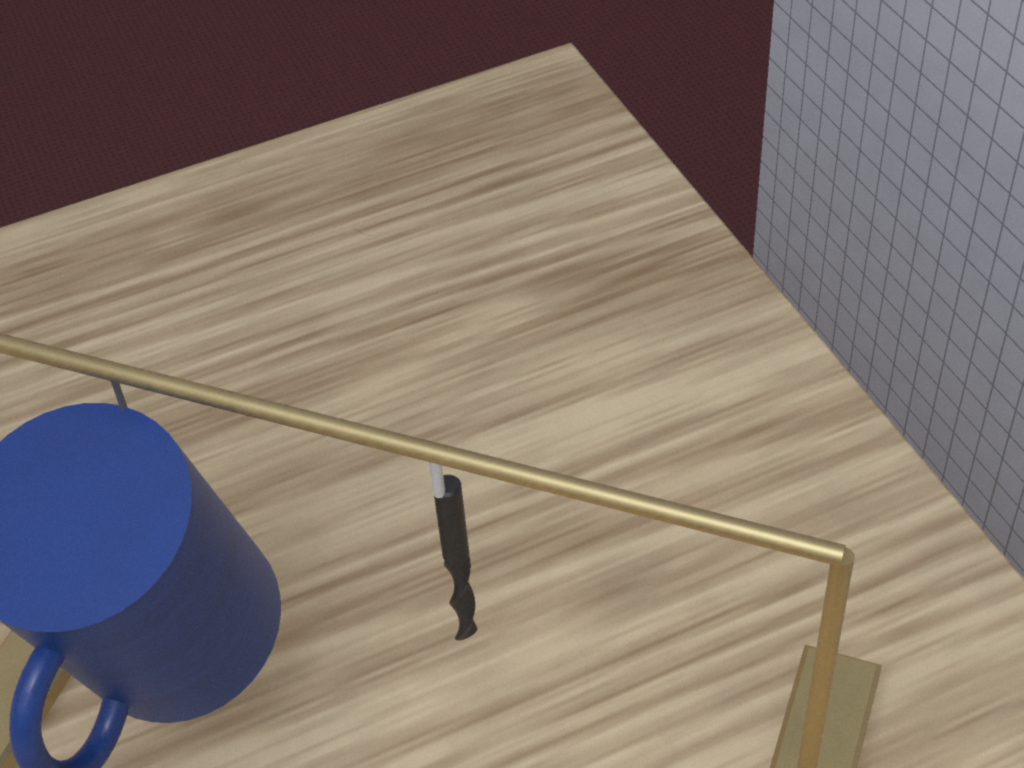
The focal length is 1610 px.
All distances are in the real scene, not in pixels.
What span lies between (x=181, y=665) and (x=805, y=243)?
62.2 cm

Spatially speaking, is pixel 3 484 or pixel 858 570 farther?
pixel 858 570

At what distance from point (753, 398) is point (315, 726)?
24.5cm

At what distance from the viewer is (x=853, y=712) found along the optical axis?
60.0cm

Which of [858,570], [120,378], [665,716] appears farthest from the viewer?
[858,570]

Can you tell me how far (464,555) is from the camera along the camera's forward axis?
515mm

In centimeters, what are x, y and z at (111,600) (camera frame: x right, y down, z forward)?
(-12.2, 6.6, 48.8)

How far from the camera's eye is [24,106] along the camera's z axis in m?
2.44

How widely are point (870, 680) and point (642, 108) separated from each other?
71.93 inches

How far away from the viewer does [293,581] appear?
0.67m

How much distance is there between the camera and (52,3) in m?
2.62

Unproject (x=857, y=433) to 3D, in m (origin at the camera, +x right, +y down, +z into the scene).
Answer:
(0.152, 0.022, 0.706)

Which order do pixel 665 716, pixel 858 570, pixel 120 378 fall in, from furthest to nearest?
pixel 858 570, pixel 665 716, pixel 120 378

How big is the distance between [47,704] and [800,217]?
599 millimetres

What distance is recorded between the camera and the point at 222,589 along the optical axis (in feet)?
1.74

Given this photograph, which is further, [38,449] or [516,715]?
[516,715]

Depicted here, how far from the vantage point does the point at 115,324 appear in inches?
30.52

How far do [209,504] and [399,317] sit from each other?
0.862ft

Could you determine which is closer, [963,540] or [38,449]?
[38,449]

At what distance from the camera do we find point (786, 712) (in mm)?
603

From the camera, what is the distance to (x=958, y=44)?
0.81 metres

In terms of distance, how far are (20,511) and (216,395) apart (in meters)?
0.07

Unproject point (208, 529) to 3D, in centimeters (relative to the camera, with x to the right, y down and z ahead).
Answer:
(-9.7, 4.7, 51.4)
